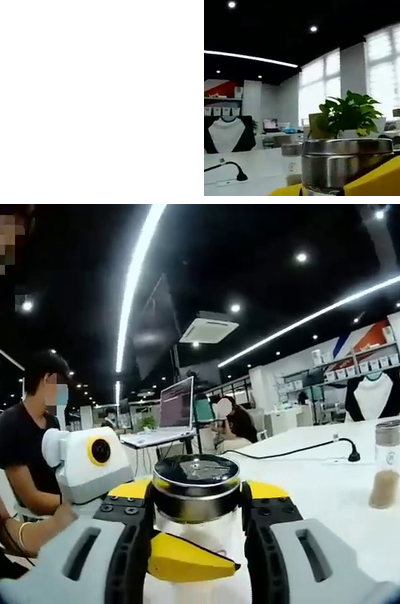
Measured from the camera, the point at (324, 106) is 97 cm away.
Measured from the camera, the seasoning bottle near (347, 163) is 6 cm away.
Measured from the camera, the potted plant near (349, 114) is 84 cm away.
Measured from the camera, the point at (343, 93) is 304 cm away.
Measured from the camera, the point at (377, 62) is 248 cm away.
Measured from the camera, the point at (346, 72) is 302 cm away.
The point at (329, 146) is at a depth of 7 cm.
The point at (271, 114) appears at a camera distance of 540 cm.
